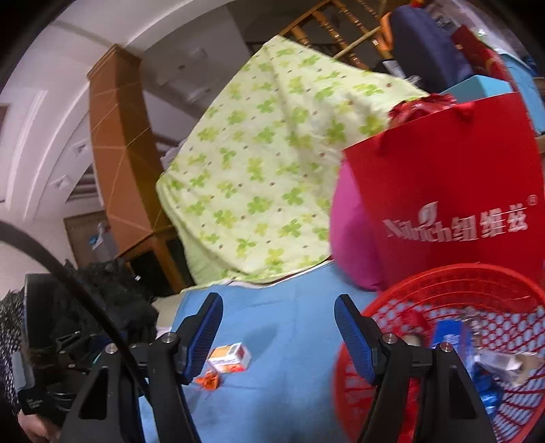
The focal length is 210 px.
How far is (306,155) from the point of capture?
91.6 centimetres

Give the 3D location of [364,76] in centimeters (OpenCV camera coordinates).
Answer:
(33.9, -63.0, 56.9)

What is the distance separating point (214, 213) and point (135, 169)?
61.1 cm

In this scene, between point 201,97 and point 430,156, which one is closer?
point 430,156

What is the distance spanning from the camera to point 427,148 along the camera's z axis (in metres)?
0.191

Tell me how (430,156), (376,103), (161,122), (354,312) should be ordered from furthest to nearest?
(161,122) > (376,103) > (430,156) > (354,312)

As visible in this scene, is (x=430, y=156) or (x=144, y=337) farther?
(x=144, y=337)

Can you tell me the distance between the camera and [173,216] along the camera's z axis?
3.943 ft

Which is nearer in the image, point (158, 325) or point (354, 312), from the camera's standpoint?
point (354, 312)

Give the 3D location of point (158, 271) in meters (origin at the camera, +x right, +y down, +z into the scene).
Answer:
(-0.714, 0.192, 1.112)

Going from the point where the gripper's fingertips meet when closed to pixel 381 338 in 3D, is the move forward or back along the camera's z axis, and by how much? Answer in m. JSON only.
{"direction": "back", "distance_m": 0.057}

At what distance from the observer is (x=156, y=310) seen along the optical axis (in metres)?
0.846

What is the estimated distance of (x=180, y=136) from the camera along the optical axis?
11.787 ft

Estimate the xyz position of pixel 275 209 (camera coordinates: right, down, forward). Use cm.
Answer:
(-0.3, -15.9, 110.3)

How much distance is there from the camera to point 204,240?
1.080 meters

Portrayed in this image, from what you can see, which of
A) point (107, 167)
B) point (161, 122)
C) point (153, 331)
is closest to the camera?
point (153, 331)

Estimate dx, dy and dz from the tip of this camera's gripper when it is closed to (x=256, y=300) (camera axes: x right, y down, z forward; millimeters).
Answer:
(-74, 185, 611)

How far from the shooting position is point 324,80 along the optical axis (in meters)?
0.706

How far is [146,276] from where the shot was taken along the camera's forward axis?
1.127 metres

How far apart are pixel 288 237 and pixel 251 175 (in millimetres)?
402

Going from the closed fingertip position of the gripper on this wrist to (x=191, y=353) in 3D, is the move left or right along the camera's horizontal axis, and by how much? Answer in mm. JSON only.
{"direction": "left", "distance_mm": 34}

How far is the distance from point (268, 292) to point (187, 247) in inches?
28.03

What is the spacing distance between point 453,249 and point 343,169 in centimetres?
51.8

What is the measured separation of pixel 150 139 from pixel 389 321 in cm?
176.9

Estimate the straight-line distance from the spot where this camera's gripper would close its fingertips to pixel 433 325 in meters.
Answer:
0.212

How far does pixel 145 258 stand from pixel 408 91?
1.502 m

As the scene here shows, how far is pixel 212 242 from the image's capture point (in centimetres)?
107.5
